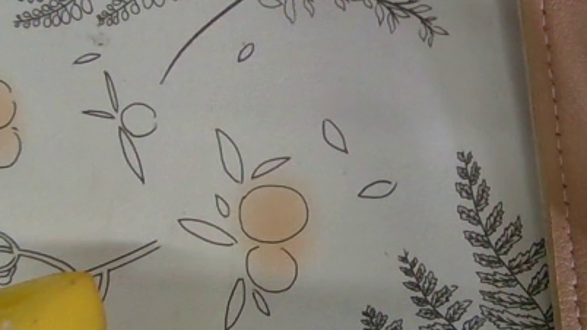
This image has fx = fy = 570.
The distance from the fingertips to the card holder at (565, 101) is 4.6cm.
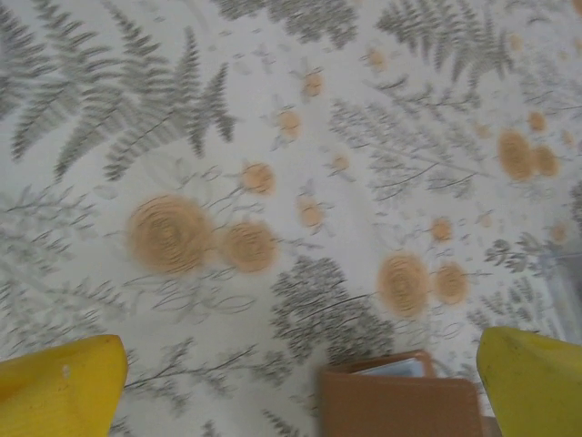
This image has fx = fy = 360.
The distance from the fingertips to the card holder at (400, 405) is 9.9cm.
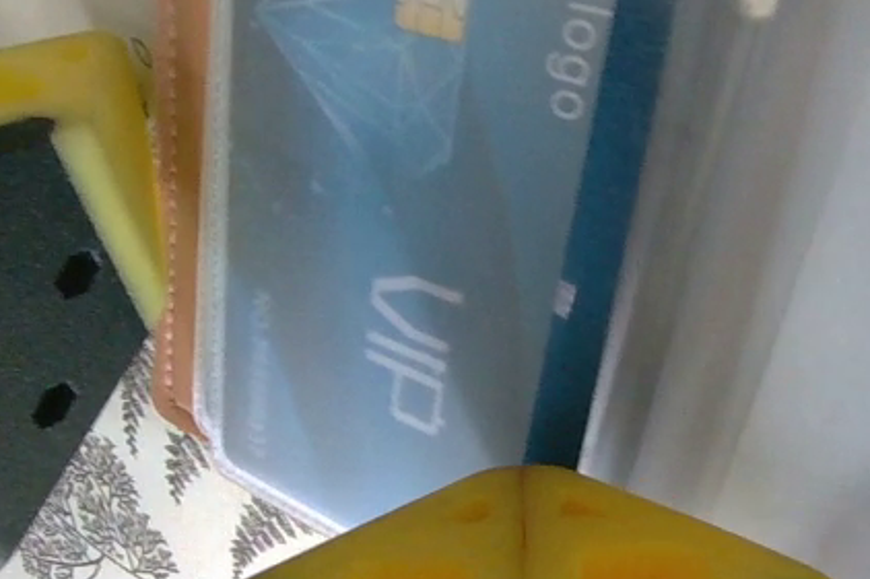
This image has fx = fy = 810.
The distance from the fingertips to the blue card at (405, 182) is 4.0cm.
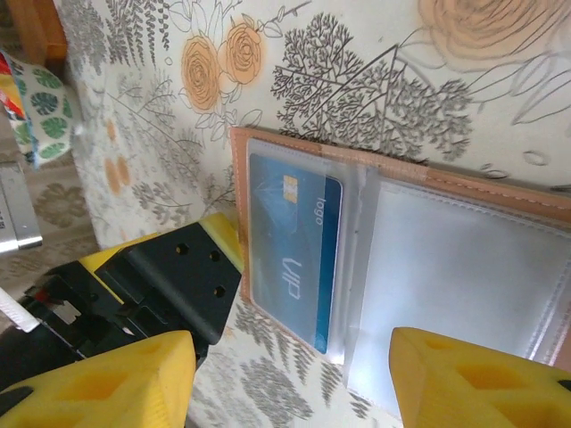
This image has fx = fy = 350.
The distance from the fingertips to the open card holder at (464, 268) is 5.9cm.
